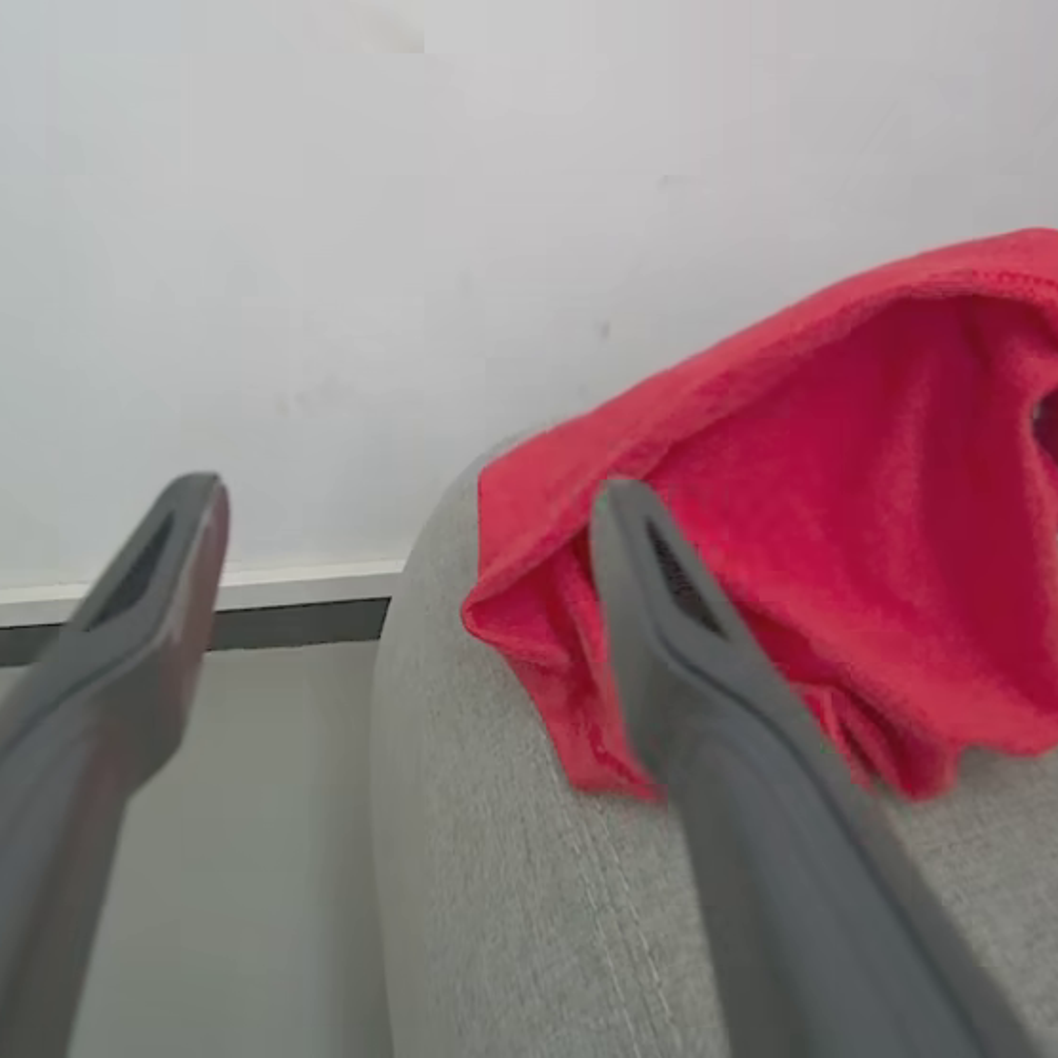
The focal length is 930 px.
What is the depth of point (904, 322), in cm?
19.7
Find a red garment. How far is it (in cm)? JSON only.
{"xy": [868, 480], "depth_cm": 21.1}
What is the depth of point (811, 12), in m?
0.513
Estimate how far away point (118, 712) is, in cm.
8.1
